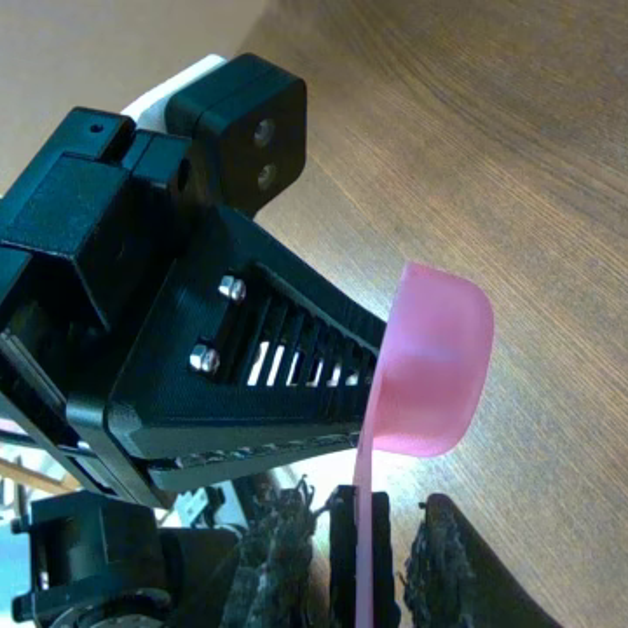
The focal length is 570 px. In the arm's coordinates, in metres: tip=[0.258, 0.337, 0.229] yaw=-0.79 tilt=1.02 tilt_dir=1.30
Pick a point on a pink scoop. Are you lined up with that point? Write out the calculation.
Pink scoop: at (436, 346)
Spot straight below the gripper: (380, 521)
Gap right in the image ≈ 0.003 m
Gap up in the image ≈ 0.036 m
Image right, in the arm's axes = (cos(yaw), sin(yaw)) = (cos(-0.79), sin(-0.79)) = (0.704, -0.710)
Image up, in the arm's axes = (-sin(yaw), cos(yaw)) = (0.710, 0.704)
Move = gap right × image right + gap up × image up = 0.003 × (0.704, -0.710) + 0.036 × (0.710, 0.704) = (0.028, 0.023) m
Target = tip + move = (0.258, 0.337) + (0.028, 0.023) = (0.286, 0.360) m
Length of the move = √(0.028² + 0.023²) = 0.036 m
Lined up (within 0.02 m)? 0.036 ≥ 0.02, so no
